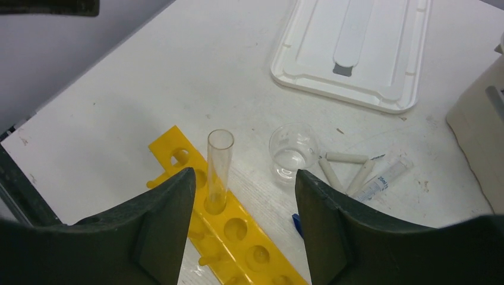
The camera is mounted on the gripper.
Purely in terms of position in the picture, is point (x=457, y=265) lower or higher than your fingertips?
lower
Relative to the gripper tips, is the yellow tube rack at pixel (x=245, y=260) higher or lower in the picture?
lower
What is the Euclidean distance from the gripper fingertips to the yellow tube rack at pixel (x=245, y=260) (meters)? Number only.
0.119
